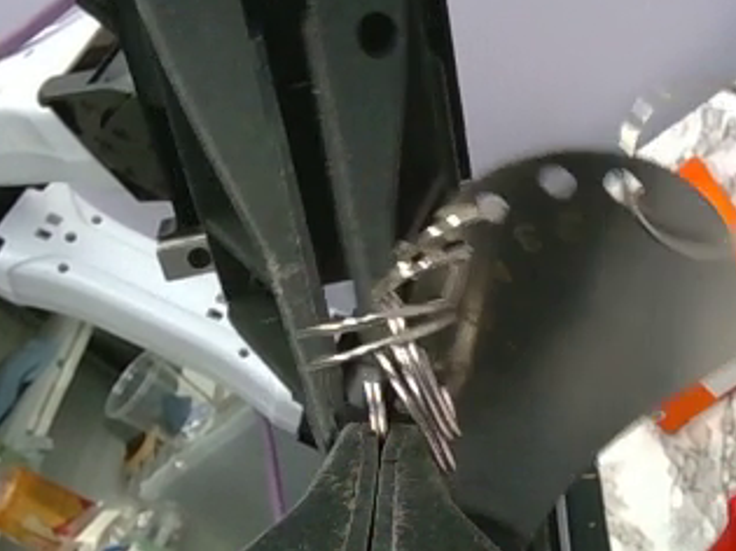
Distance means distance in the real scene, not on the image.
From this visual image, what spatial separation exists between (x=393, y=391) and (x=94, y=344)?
299.7cm

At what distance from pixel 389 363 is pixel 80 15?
0.276 metres

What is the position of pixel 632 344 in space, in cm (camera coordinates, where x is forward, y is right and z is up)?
(13.5, 4.0, -1.0)

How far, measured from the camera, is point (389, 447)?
129mm

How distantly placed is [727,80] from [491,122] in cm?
18.1

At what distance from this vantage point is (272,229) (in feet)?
0.546

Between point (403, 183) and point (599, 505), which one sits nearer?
point (403, 183)

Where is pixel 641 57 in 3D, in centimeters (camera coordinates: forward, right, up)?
(68.3, 20.5, 16.3)

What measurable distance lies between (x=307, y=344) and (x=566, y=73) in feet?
1.929

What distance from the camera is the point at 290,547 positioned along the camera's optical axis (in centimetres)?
9.2

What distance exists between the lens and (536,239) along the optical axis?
136mm

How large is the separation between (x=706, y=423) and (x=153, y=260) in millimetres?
315

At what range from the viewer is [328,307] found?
0.535ft

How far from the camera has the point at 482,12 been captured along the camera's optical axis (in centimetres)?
68.0

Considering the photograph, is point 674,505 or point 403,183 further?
point 674,505

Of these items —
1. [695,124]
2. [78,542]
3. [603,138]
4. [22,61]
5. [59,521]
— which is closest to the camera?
[22,61]

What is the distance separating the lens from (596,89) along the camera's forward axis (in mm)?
703

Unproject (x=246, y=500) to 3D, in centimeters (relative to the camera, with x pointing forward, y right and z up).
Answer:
(83.0, -10.9, -20.4)

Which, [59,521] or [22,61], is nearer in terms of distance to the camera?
[22,61]

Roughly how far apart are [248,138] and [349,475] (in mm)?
77

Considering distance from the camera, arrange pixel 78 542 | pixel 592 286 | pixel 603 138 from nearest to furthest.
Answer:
pixel 592 286 < pixel 603 138 < pixel 78 542

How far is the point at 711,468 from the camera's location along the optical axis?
18.04 inches

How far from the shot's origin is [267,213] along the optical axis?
0.549 feet
